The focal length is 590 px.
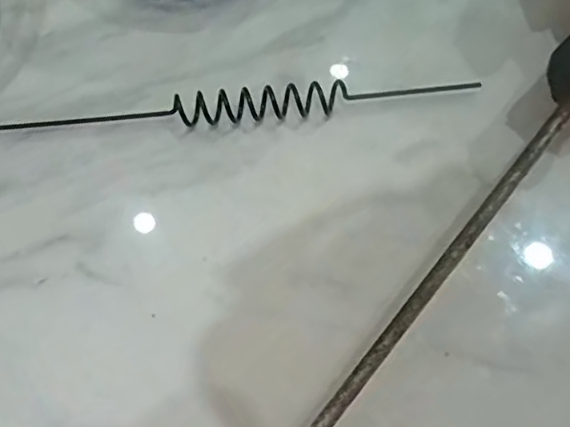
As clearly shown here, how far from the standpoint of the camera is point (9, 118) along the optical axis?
0.21 metres

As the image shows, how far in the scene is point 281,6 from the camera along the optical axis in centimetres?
22.5

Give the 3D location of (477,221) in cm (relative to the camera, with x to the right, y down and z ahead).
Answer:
(5.3, 0.2, 16.4)

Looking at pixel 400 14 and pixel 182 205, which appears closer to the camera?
pixel 182 205

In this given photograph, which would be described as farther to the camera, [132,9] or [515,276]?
[132,9]

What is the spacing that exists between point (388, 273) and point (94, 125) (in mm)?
115

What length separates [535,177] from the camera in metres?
0.20

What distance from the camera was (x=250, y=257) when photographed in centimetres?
19.3

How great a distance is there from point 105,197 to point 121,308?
0.130 feet

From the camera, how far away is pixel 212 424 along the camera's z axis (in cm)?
17.6

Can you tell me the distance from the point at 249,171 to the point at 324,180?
1.03 inches

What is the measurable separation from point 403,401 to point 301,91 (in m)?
0.11

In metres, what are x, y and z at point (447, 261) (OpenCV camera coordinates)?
(0.044, 0.013, 0.163)

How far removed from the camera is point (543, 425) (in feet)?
0.57

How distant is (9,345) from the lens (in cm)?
18.6

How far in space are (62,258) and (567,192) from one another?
0.552 feet

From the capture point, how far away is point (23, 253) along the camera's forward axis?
0.20 meters

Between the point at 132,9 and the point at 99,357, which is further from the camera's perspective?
the point at 132,9

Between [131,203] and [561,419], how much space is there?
150mm

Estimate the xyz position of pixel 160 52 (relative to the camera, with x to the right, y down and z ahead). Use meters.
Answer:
(-0.047, -0.060, 0.220)

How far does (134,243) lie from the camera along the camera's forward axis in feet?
0.65
